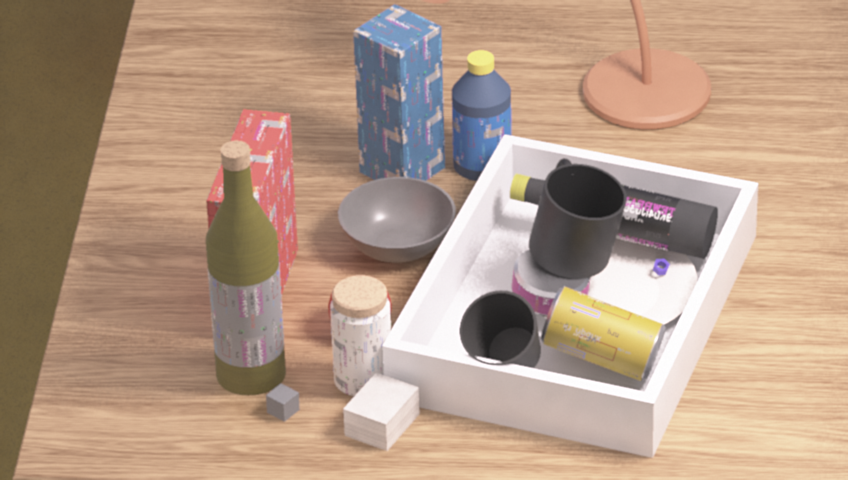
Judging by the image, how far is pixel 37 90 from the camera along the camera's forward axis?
19.161ft

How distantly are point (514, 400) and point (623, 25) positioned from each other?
76.9cm

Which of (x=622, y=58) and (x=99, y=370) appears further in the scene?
(x=622, y=58)

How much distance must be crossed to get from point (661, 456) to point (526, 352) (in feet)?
0.586

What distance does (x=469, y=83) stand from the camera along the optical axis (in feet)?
13.179

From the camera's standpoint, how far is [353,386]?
3761 millimetres

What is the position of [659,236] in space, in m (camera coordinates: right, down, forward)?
(0.261, -0.004, 3.897)

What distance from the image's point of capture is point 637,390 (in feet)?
12.366

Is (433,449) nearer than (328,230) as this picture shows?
Yes

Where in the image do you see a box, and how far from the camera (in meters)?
(399, 96), 3.975 meters

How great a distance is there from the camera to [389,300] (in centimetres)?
383.8

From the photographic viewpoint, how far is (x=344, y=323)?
3.712 m

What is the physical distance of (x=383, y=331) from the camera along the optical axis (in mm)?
3728

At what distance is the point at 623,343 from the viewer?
3740 millimetres

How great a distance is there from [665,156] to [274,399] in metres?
0.634

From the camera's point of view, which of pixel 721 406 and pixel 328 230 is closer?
pixel 721 406

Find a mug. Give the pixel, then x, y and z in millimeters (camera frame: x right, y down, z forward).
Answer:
[577, 220], at (165, -21, 3783)

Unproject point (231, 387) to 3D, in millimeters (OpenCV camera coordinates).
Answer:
(-207, 159, 3783)

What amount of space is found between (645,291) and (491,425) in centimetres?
27.6
